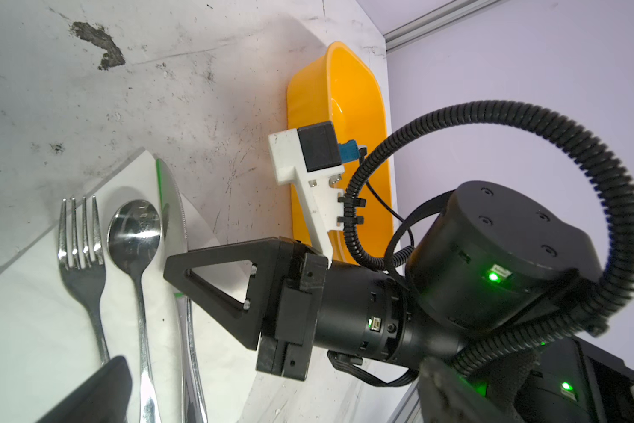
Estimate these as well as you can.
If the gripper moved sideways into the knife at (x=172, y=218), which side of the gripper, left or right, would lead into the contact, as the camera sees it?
left

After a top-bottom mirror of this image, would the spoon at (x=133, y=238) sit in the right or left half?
left

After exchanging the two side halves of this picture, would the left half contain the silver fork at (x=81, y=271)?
no

